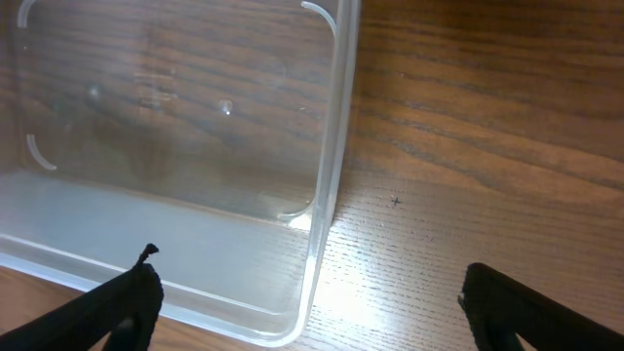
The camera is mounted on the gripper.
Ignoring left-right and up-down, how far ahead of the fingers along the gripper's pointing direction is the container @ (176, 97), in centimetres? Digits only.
17
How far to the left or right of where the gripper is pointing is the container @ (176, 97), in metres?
left: 0.10
